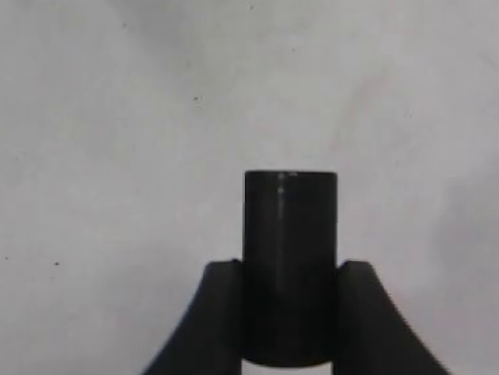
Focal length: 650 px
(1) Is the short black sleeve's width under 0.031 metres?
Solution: yes
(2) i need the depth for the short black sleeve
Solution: ~0.112 metres
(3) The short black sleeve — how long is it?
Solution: ~0.033 metres
